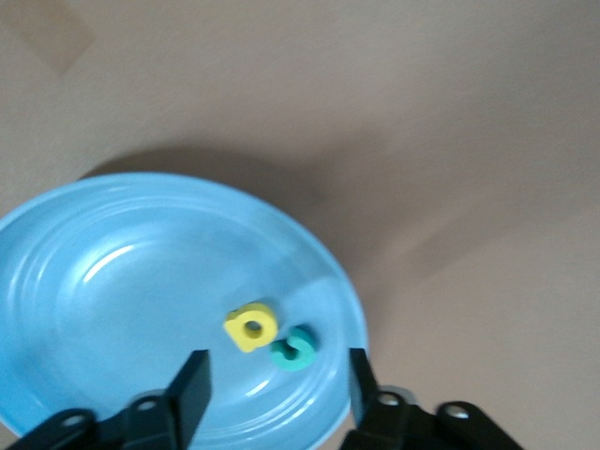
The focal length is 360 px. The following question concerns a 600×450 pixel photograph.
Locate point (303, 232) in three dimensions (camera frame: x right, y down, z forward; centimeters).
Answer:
(0.0, 0.2, 15.7)

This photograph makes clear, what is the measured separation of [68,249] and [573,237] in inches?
10.19

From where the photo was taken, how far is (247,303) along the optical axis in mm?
195

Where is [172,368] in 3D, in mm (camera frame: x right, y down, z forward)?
(-75, 81, 210)

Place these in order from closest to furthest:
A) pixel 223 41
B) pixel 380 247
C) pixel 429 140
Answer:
pixel 223 41
pixel 429 140
pixel 380 247

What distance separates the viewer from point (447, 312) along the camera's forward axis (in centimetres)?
20.8

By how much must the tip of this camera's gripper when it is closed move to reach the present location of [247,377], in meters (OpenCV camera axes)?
(-0.023, 0.025, 0.050)

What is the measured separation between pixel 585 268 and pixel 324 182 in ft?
0.511

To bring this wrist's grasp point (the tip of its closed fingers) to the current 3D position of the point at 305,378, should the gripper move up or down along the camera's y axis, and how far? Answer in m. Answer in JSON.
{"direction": "down", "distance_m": 0.025}

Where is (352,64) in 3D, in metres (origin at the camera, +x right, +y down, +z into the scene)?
(0.021, -0.070, 0.154)

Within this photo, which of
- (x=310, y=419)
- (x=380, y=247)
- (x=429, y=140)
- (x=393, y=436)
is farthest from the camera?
(x=310, y=419)

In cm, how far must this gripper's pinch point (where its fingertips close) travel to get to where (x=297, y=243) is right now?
5.7

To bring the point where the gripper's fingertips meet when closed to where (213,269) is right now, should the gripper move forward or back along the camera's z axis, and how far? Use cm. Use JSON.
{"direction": "forward", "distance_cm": 2.2}

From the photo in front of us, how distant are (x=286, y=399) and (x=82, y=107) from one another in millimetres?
187

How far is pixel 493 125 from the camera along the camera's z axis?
16.7 cm

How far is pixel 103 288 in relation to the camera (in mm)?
187

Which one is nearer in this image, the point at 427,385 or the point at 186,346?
the point at 186,346

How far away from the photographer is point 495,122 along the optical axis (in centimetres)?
16.6

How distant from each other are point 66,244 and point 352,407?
0.492 ft

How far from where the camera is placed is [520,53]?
0.510 feet

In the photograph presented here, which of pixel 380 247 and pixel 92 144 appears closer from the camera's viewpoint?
pixel 92 144

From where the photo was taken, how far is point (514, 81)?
0.524 feet

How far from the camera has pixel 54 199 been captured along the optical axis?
148 millimetres

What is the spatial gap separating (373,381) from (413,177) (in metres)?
0.096

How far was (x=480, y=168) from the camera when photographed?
0.175 metres

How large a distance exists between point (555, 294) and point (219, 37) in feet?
0.726

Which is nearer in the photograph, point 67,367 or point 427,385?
point 67,367
